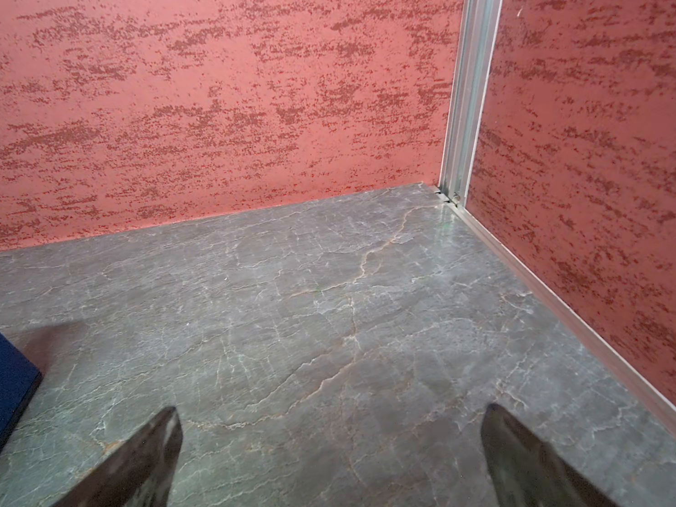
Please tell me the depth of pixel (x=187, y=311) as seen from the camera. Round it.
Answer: 31 cm.
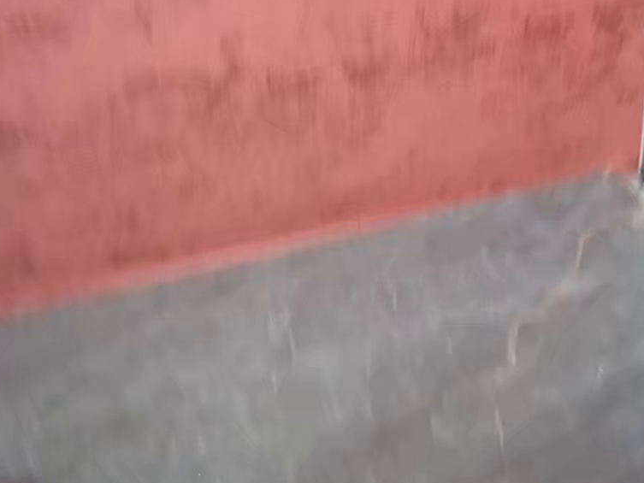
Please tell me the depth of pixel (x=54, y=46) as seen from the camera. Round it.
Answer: 44 cm.
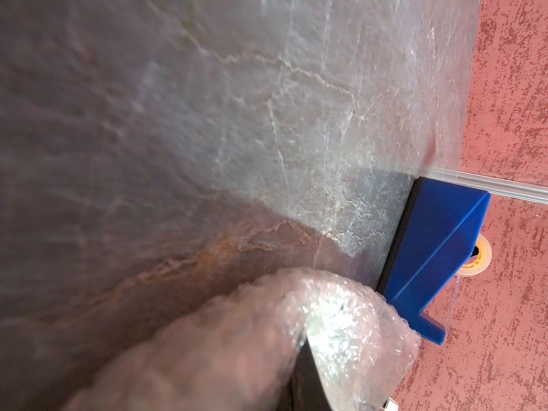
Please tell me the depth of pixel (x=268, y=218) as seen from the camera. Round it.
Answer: 8 cm.
